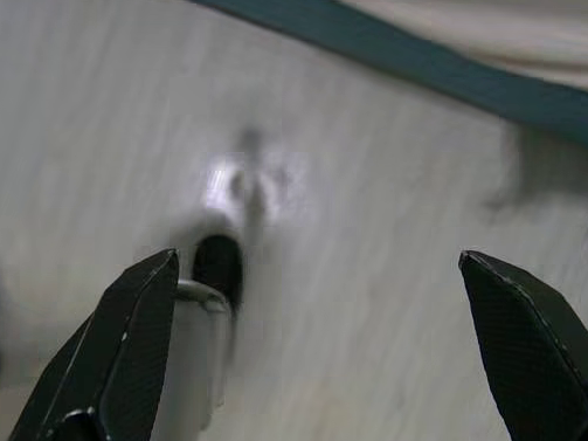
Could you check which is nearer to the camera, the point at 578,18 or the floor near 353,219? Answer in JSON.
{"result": "point at 578,18"}
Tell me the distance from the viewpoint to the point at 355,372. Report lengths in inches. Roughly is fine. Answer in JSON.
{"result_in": 27}
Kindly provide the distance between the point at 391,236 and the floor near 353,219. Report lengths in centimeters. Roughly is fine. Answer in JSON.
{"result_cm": 6}
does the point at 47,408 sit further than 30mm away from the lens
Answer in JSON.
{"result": true}
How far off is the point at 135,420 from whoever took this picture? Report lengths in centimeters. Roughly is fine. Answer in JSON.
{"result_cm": 8}
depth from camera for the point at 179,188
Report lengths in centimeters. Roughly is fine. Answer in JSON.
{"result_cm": 61}
